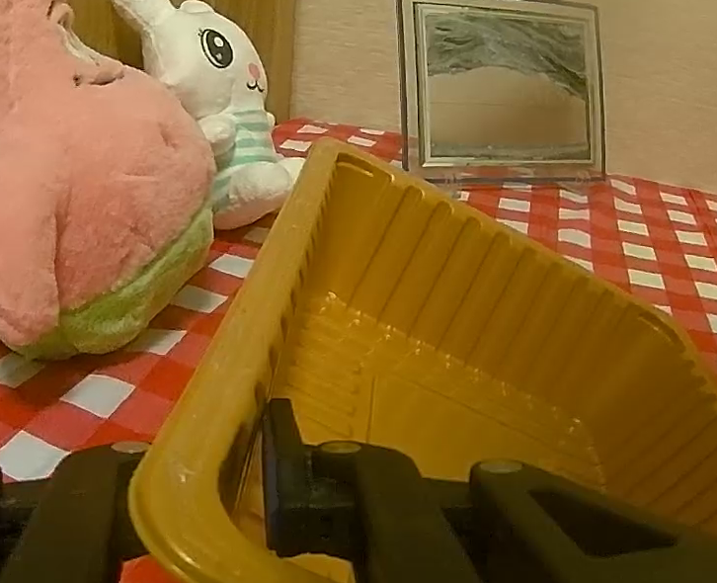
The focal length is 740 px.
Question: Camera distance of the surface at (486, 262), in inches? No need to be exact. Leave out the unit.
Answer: 13

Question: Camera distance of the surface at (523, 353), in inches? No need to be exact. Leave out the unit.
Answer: 14

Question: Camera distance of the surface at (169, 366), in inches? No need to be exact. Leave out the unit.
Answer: 14

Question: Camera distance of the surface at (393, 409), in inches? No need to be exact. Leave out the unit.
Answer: 11

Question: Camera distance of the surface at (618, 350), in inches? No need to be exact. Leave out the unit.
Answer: 14

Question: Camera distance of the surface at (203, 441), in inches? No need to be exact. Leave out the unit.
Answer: 5

